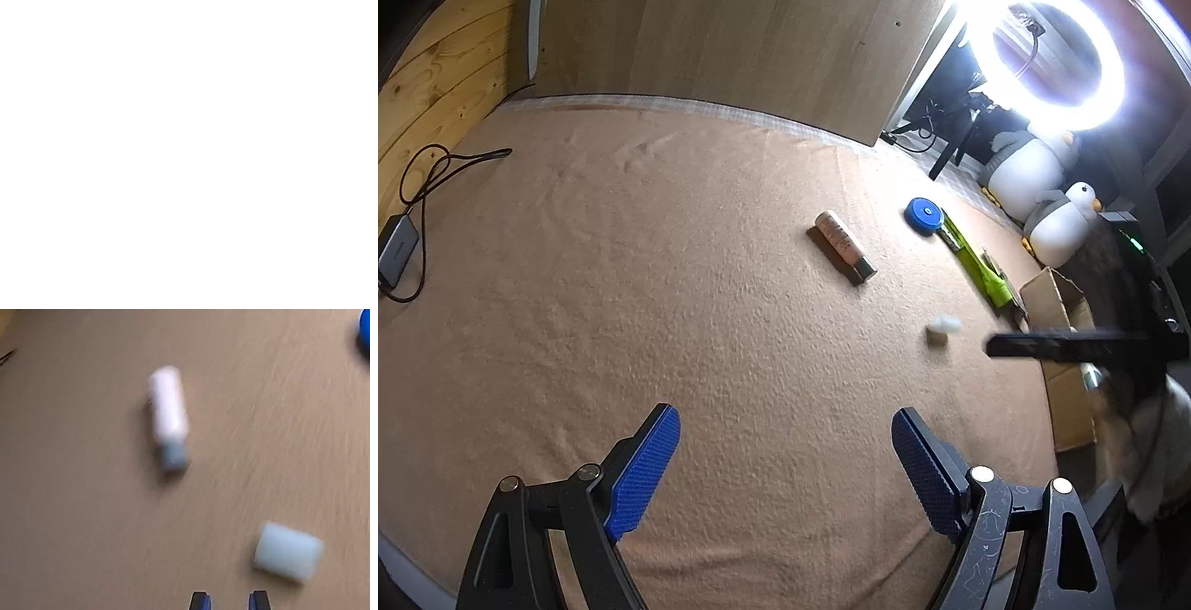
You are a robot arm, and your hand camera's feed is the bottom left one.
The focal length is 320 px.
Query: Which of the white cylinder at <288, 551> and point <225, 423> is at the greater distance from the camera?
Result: point <225, 423>
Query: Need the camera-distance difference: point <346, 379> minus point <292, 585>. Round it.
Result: ~0.02 m
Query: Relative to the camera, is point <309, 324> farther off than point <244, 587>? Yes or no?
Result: yes
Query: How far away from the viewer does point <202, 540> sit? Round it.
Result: ~0.17 m
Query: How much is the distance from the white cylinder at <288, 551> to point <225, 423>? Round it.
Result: ~0.09 m
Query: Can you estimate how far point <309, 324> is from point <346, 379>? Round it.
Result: ~0.05 m
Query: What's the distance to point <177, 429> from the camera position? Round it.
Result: ~0.19 m
